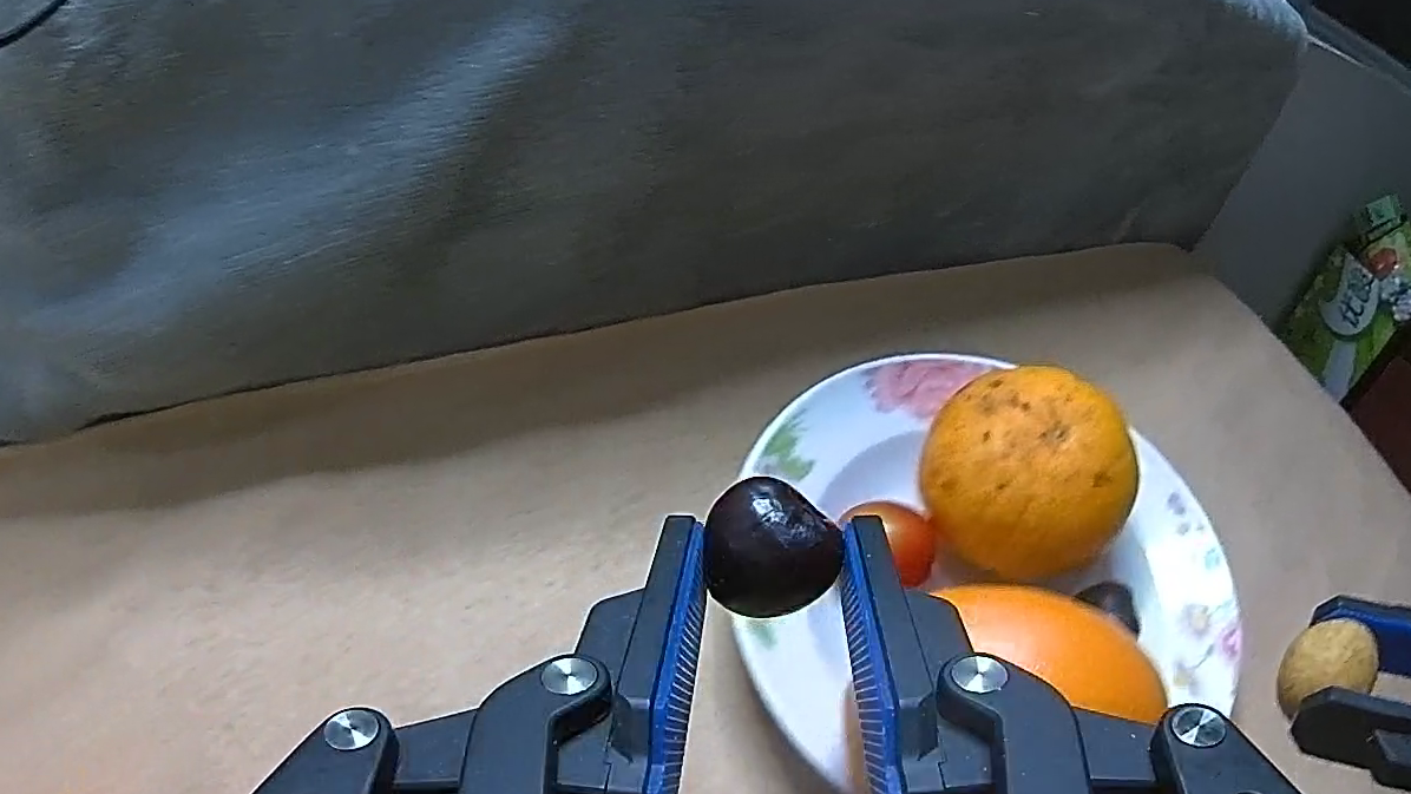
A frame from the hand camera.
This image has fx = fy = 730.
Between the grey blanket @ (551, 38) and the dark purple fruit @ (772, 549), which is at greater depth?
the grey blanket
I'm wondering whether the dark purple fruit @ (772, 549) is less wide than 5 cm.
yes
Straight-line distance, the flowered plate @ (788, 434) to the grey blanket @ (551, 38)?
14.1 cm
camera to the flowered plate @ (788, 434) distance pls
23.3 cm
